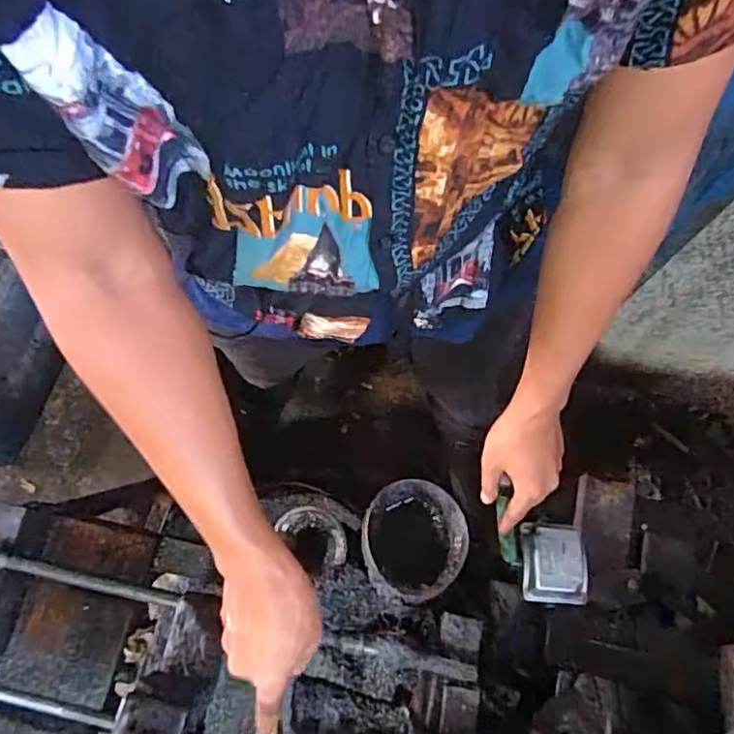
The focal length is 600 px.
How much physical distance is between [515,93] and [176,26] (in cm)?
16.9

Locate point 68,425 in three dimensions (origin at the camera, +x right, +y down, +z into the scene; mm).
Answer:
(-684, 134, 1366)

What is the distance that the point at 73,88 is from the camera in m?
0.244

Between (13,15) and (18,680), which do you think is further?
(18,680)

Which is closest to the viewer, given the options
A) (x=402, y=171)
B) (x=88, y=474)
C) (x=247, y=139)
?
(x=247, y=139)

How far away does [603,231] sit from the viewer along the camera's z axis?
1.359 feet

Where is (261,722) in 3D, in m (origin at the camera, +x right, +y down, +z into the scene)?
(-0.082, 0.278, 0.465)

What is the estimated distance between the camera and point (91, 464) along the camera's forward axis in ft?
4.344

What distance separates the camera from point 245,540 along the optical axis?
1.323ft

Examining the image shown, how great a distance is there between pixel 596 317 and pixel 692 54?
0.194 metres

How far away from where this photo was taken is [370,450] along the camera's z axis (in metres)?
1.399

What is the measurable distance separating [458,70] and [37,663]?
0.695 metres

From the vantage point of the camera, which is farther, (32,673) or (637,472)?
(637,472)

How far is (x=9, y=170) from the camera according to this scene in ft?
0.857

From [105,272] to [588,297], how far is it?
13.17 inches

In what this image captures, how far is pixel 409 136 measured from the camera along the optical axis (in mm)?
305

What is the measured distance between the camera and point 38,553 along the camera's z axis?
64.8 cm

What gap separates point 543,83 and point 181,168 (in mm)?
198

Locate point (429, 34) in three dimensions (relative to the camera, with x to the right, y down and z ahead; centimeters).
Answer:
(2.6, -13.8, 24.8)

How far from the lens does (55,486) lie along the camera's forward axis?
130.8cm

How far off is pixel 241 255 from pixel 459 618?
44.5 centimetres

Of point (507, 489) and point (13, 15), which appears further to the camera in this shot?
point (507, 489)

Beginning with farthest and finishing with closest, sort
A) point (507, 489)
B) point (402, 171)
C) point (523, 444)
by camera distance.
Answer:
1. point (507, 489)
2. point (523, 444)
3. point (402, 171)
